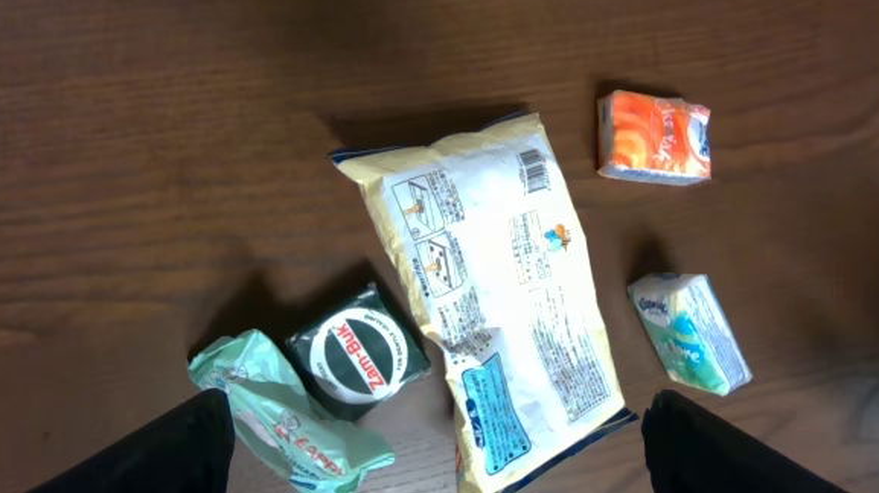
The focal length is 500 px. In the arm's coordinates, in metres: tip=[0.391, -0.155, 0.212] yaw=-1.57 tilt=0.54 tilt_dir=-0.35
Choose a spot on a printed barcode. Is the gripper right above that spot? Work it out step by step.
Printed barcode: pixel (538, 175)
Where the gripper would land: (365, 316)
Error right in the picture ≈ 0.094 m
Error up in the picture ≈ 0.082 m
Picture right, in the arm's axes = (cos(yaw), sin(yaw)) = (cos(-1.57), sin(-1.57)) = (0.001, -1.000)
Picture up, in the arm's axes = (-sin(yaw), cos(yaw)) = (1.000, 0.001)
Move = error right · picture right + error up · picture up = 0.094 · (0.001, -1.000) + 0.082 · (1.000, 0.001) = (0.082, -0.094) m
Goal = tip + move = (0.391, -0.155) + (0.082, -0.094) = (0.473, -0.249) m
Length of the move = √(0.082² + (-0.094)²) = 0.125 m
Lined up (within 0.02 m)? 0.125 ≥ 0.02, so no
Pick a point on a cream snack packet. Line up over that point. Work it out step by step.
Cream snack packet: pixel (469, 206)
Where the gripper would land: (365, 316)
Error right in the picture ≈ 0.051 m
Error up in the picture ≈ 0.062 m
Picture right, in the arm's axes = (cos(yaw), sin(yaw)) = (cos(-1.57), sin(-1.57)) = (0.001, -1.000)
Picture up, in the arm's axes = (-sin(yaw), cos(yaw)) = (1.000, 0.001)
Move = error right · picture right + error up · picture up = 0.051 · (0.001, -1.000) + 0.062 · (1.000, 0.001) = (0.062, -0.051) m
Goal = tip + move = (0.391, -0.155) + (0.062, -0.051) = (0.453, -0.206) m
Length of the move = √(0.062² + (-0.051)²) = 0.080 m
Lined up already (within 0.02 m)? 0.080 ≥ 0.02, so no
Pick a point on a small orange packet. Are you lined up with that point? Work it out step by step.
Small orange packet: pixel (652, 127)
Where the gripper would land: (365, 316)
Error right in the picture ≈ 0.175 m
Error up in the picture ≈ 0.119 m
Picture right, in the arm's axes = (cos(yaw), sin(yaw)) = (cos(-1.57), sin(-1.57)) = (0.001, -1.000)
Picture up, in the arm's axes = (-sin(yaw), cos(yaw)) = (1.000, 0.001)
Move = error right · picture right + error up · picture up = 0.175 · (0.001, -1.000) + 0.119 · (1.000, 0.001) = (0.119, -0.175) m
Goal = tip + move = (0.391, -0.155) + (0.119, -0.175) = (0.510, -0.330) m
Length of the move = √(0.119² + (-0.175)²) = 0.212 m
Lined up (within 0.02 m)? 0.212 ≥ 0.02, so no
